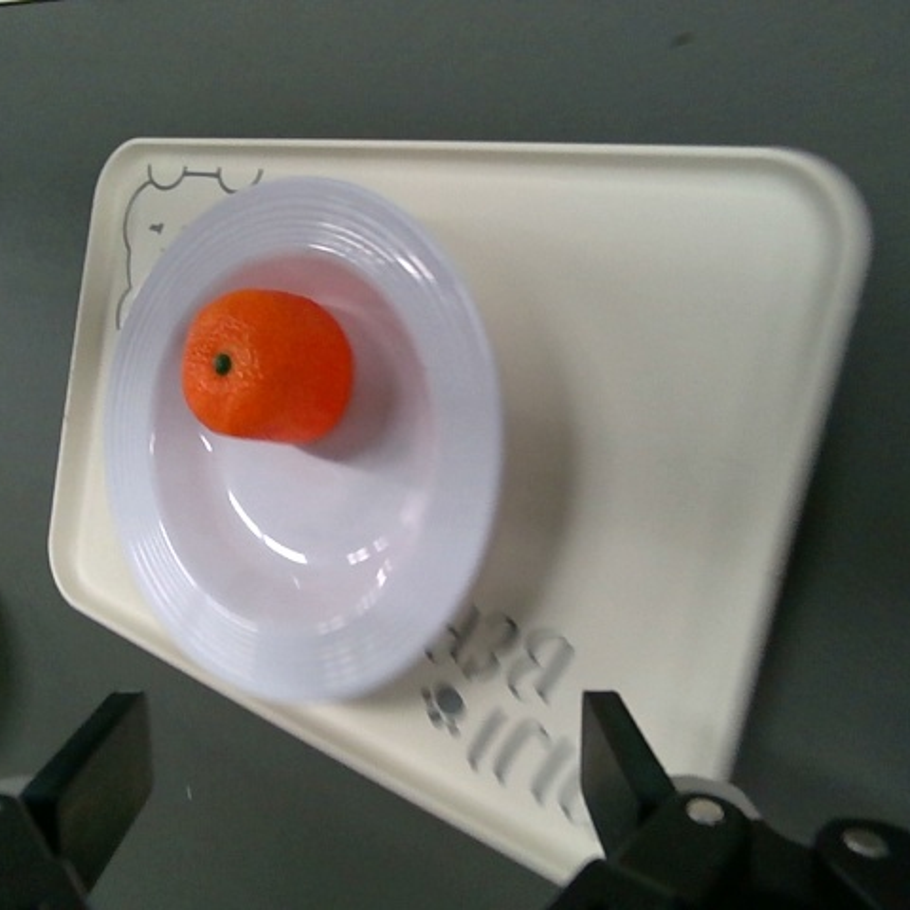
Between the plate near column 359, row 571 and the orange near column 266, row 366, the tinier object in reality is the orange.
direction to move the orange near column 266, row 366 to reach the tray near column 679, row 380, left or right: right
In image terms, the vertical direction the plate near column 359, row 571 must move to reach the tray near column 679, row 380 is up.
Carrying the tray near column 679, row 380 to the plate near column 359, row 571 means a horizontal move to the left in the frame.
